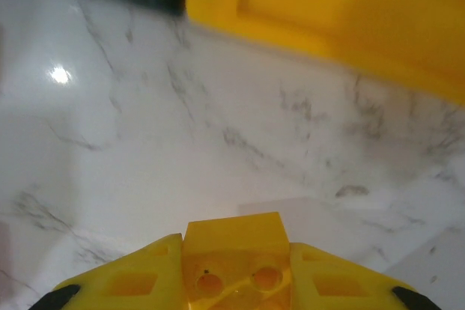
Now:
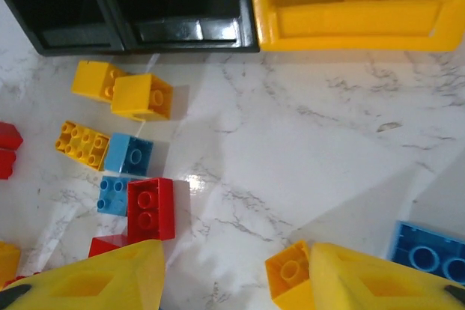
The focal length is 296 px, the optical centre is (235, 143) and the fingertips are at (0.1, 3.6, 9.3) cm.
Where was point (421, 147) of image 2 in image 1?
[385, 228]
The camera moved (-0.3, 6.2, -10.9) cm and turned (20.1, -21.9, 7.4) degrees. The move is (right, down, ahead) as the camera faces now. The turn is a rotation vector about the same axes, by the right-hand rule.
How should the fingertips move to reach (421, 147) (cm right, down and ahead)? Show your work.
Match in image 1: (385, 228)
Lens distortion: small
With the camera's turn undone = (385, 228) rotated by (-20.1, 21.9, -7.4) degrees = (670, 384)
Shift in x = 670 − 421 = 249 px
Pixels from centre = 670 − 235 = 435 px
Depth = (focal length × move right − pixels from centre × move ahead) / shift = (296 × (-0.3) − 435 × (-10.9)) / 249 = (-88.8 − (-4741.5)) / 249 = 4652.7 / 249 = 18.7 cm
Right of the camera ≈ 11.9 cm
Down from the camera ≈ 0.3 cm
From the fingertips = (right, down, depth) − fingertips = (11.9, 0.3, 18.7) − (0.1, 3.6, 9.3) = (11.8, -3.3, 9.4) cm
Between the fingers? no
